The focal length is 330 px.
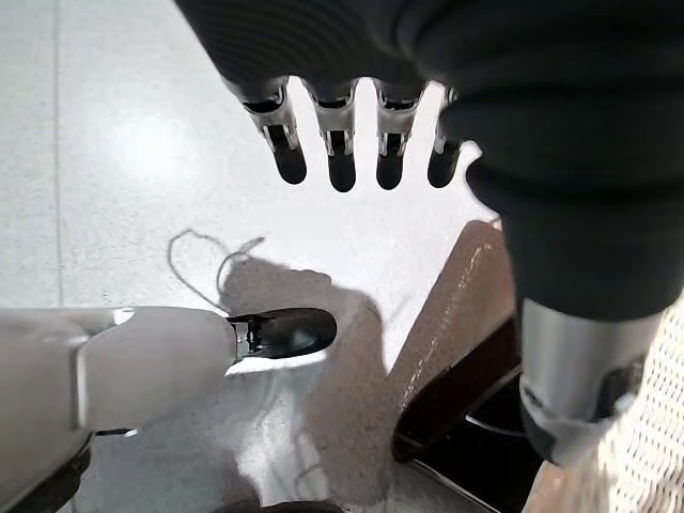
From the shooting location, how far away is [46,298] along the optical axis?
437mm

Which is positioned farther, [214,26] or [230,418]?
[230,418]

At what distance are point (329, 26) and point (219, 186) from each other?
481 mm

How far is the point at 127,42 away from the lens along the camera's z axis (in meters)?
0.509

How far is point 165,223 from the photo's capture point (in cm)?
48.0

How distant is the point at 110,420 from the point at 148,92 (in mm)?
486

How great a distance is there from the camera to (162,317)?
28.0 centimetres

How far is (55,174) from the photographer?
1.513 ft

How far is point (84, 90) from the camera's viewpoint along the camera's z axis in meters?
0.486

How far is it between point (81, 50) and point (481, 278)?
2.305ft

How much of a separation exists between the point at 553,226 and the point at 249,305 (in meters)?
0.468

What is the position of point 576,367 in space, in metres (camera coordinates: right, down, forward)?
(0.051, 0.020, 0.075)

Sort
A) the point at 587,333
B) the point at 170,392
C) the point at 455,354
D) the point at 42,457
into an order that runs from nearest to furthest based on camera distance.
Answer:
the point at 587,333, the point at 42,457, the point at 170,392, the point at 455,354

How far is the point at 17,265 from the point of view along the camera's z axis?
43.6 cm

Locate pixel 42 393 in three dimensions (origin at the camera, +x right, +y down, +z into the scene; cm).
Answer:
(-17.6, 6.8, 19.1)

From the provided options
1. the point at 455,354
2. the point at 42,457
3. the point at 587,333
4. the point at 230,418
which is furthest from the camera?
the point at 455,354

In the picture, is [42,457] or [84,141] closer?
[42,457]

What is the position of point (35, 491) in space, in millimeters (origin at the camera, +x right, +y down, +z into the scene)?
(-182, 125, 191)

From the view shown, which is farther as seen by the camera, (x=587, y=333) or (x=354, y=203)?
(x=354, y=203)

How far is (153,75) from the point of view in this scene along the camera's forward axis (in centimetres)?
50.9

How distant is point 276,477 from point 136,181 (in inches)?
18.18

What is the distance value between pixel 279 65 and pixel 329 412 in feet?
1.554

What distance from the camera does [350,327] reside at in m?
0.506
